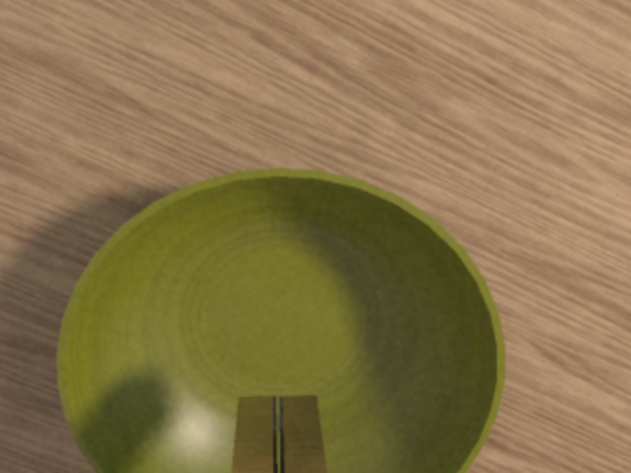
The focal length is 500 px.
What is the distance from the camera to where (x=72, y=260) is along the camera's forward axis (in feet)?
0.738

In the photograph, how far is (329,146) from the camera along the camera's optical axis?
215 mm

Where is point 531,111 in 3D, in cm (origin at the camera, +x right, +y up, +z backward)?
(9.1, 5.5, -21.7)

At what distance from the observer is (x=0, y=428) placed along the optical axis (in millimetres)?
255

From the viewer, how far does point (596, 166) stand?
9.03 inches

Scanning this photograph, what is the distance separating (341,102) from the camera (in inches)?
8.22

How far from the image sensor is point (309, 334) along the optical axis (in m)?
0.244

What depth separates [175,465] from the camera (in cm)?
23.3

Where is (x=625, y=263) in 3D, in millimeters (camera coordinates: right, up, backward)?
(141, -10, -248)

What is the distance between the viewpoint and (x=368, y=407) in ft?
0.820
